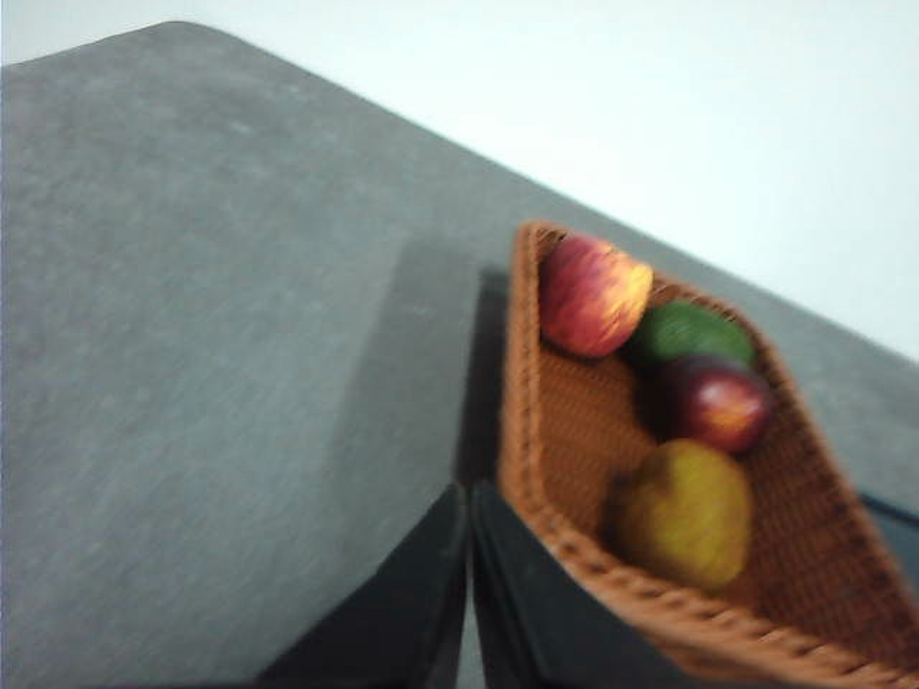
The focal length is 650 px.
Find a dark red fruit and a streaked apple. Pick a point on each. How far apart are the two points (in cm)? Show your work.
Dark red fruit: at (718, 406), depth ≈ 35.9 cm
Streaked apple: at (592, 294), depth ≈ 38.5 cm
Gap in the image plane ≈ 9.0 cm
Depth gap = 38.5 − 35.9 = 2.6 cm
Straight-line distance = √(gap in the image plane² + depth gap²) = √(9.0² + 2.6²) = 9.4 cm
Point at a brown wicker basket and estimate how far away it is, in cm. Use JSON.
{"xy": [575, 432], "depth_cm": 36.0}
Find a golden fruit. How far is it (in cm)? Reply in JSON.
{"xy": [688, 511], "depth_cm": 27.3}
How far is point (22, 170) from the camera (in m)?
0.342
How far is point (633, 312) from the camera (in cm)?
39.5
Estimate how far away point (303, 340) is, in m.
0.334
